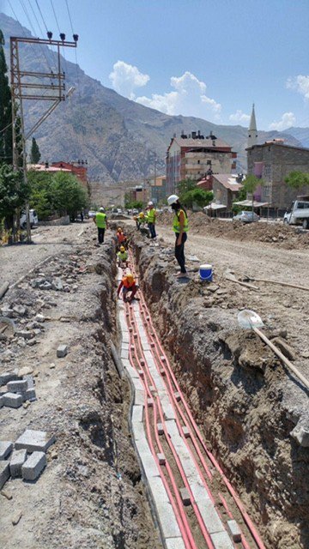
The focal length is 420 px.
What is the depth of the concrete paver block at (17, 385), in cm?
524.8
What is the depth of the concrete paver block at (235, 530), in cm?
492.6
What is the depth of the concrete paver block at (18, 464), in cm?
391.8
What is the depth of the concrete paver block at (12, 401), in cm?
504.3
